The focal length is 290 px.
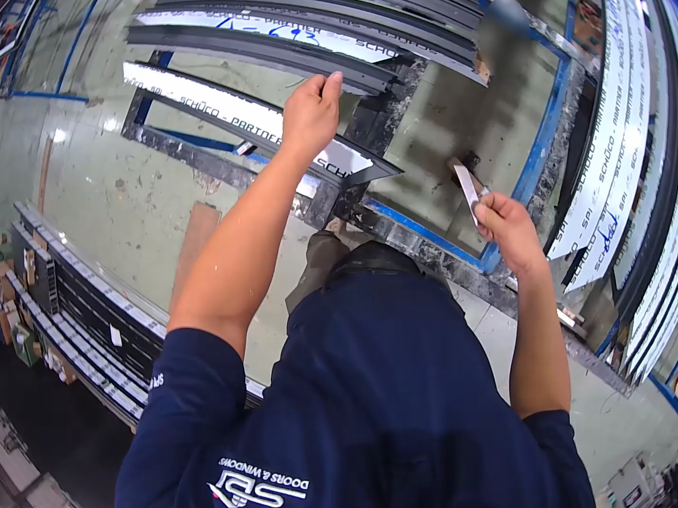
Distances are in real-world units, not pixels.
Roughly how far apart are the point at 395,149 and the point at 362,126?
82.2cm

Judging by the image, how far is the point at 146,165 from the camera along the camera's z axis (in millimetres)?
1483

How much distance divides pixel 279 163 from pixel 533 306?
0.40m

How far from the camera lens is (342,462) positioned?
0.16 metres

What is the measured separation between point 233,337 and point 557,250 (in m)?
0.57

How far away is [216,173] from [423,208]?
1005 mm

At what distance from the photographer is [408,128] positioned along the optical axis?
4.078 feet

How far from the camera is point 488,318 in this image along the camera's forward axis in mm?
1391

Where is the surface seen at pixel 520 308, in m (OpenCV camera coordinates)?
(0.280, 0.080, 0.376)

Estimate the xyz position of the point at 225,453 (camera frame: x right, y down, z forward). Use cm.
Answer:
(-7.9, 14.5, 16.2)

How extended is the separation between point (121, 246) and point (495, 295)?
2122 mm

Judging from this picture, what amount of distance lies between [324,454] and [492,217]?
0.37 metres

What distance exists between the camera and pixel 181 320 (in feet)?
0.89

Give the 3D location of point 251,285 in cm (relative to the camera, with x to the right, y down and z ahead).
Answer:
(-9.8, 3.6, 31.4)

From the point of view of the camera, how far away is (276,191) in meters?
0.33

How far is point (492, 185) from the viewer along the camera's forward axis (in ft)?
3.99

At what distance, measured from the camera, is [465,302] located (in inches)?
54.56

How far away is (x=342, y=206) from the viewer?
54.5 cm
